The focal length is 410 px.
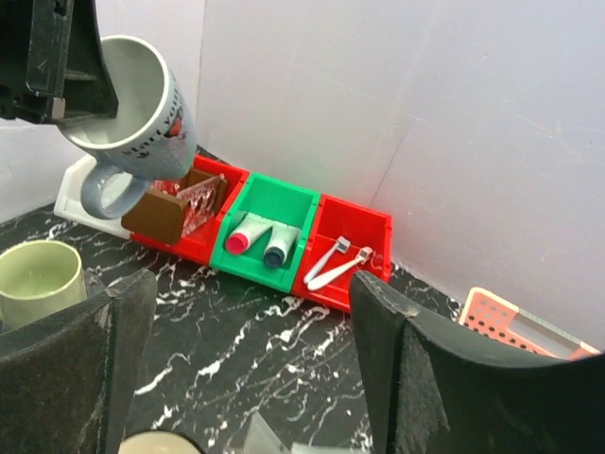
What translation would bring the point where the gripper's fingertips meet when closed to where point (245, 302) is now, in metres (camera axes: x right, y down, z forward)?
(-0.062, 0.086, 0.419)

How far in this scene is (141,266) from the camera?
0.57m

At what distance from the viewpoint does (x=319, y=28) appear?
62.9cm

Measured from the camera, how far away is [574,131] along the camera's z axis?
1.718 ft

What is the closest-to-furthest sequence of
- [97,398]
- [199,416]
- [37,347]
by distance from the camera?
[37,347] → [97,398] → [199,416]

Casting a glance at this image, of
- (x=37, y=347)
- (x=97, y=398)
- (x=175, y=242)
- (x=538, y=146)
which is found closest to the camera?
(x=37, y=347)

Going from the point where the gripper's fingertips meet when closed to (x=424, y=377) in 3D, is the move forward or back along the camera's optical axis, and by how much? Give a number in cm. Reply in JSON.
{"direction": "back", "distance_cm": 6.8}

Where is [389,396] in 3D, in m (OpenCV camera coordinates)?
(0.022, 0.042, 0.103)

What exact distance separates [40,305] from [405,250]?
541mm

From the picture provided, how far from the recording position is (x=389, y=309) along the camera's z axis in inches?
4.08

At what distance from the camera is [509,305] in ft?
1.87

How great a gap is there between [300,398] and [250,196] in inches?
12.65

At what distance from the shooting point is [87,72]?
0.21 meters

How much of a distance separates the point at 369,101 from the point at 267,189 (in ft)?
0.69

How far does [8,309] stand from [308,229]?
377 millimetres

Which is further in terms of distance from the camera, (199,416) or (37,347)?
(199,416)

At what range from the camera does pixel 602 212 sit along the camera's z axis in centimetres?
54.3

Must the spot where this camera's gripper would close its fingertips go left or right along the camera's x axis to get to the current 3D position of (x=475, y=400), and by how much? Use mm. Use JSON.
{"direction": "right", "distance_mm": 44}

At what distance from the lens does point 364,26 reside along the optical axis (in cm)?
59.6

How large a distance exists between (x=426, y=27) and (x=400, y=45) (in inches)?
1.58

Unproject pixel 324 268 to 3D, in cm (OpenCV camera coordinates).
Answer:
(3.3, 6.3, 63.6)

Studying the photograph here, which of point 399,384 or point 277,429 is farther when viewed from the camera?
point 277,429

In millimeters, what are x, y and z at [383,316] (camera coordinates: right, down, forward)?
(21, 23, 109)

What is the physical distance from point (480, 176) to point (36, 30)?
1.878ft

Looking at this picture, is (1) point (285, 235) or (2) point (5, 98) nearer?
(2) point (5, 98)

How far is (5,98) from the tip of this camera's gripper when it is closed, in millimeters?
133

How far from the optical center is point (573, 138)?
0.53 m
